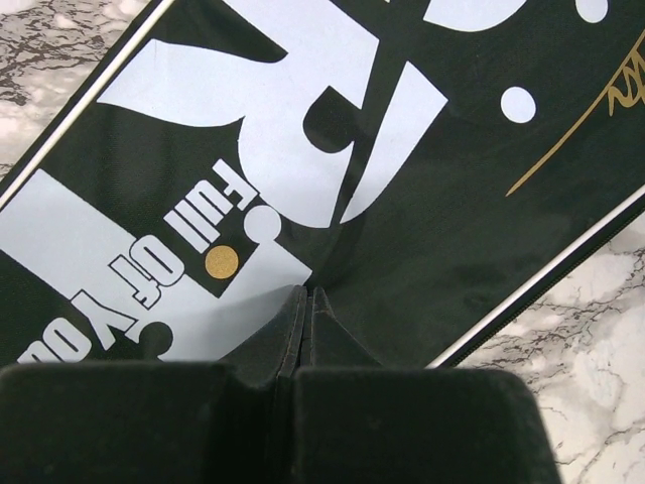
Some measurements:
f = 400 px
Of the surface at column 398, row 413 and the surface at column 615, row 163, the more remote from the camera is the surface at column 615, row 163.
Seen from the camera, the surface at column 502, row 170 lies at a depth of 16.8 centimeters.
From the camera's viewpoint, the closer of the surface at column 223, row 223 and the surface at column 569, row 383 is the surface at column 223, row 223.
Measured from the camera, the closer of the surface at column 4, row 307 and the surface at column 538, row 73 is the surface at column 4, row 307.
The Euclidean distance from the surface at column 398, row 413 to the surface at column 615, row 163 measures 20.3 centimeters.
